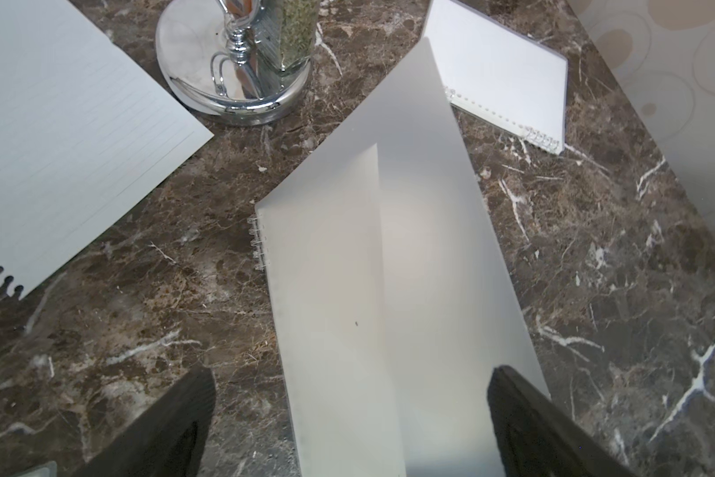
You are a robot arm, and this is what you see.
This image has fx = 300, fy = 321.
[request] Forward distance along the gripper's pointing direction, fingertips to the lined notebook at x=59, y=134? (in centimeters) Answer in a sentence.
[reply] The forward offset of the lined notebook at x=59, y=134 from the gripper's fingertips along the approach axis is 18.1cm.
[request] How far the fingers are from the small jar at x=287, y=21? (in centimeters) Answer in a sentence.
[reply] The Euclidean distance from the gripper fingertips to the small jar at x=287, y=21 is 24.4cm.
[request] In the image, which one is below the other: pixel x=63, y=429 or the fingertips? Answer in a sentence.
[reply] In the image, pixel x=63, y=429 is below the fingertips.
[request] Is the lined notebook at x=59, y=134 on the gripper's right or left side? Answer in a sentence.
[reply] To center on the lined notebook at x=59, y=134, the arm must translate left.
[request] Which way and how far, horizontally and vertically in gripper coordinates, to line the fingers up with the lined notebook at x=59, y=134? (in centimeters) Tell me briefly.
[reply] It's 23.6cm left and 3.3cm up in the gripper's frame.
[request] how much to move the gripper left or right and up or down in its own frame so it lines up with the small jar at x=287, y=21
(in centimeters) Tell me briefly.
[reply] It's 4.9cm left and 10.9cm up in the gripper's frame.
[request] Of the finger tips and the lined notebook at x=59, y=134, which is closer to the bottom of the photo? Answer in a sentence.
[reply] The finger tips are closer to the bottom edge than the lined notebook at x=59, y=134.
